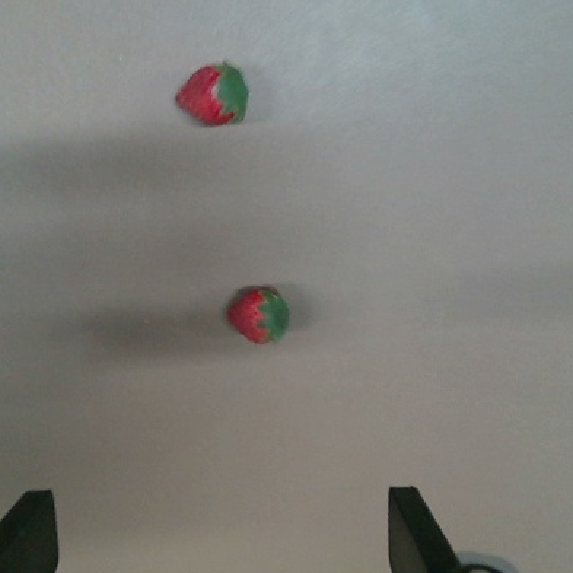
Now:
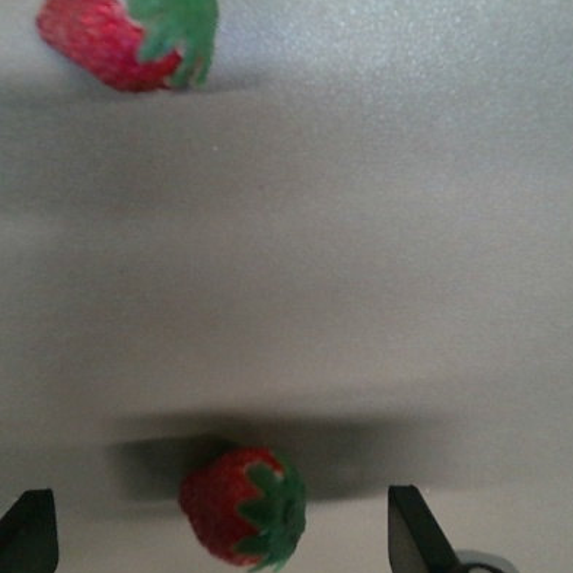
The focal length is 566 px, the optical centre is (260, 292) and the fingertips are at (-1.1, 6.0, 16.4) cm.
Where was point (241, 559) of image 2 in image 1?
[258, 331]
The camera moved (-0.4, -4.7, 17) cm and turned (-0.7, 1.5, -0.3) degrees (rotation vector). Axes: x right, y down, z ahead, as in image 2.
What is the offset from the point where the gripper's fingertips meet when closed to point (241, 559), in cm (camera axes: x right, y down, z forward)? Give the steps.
Match in image 1: (258, 331)
Lens distortion: small
With the camera's turn undone = (258, 331) rotated by (0.7, -1.5, 0.3) degrees = (243, 324)
Disparity in y = 324 - 559 = -235 px
Pixels from centre = 324 - 292 = 32 px
Depth = (focal length · move down - pixels from centre · move ahead) / disparity = (566 · (-4.7) - 32 · 17) / (-235) = (-2660.2 - 544) / (-235) = -3204.2 / (-235) = 13.6 cm
Right of the camera = (x - centre x) · depth / focal length = (241 - 260) · 13.6 / 566 = -0.5 cm
Down from the camera = (y - centre y) · depth / focal length = (559 - 292) · 13.6 / 566 = 6.4 cm
Offset = (right, down, depth) - fingertips = (-0.5, 6.4, 13.6) - (-1.1, 6.0, 16.4) = (0.6, 0.4, -2.8) cm
Would closing now pinch that exact spot? maybe
